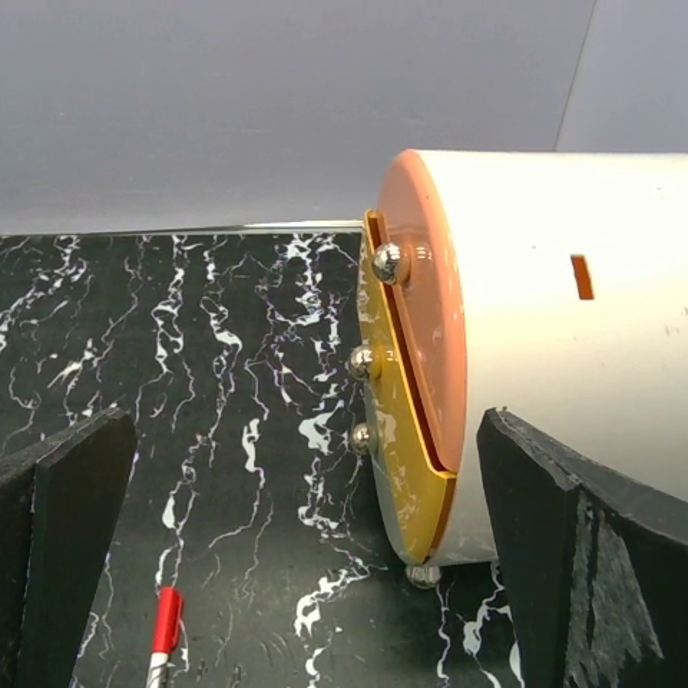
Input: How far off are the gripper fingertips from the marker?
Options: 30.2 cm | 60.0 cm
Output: 30.2 cm
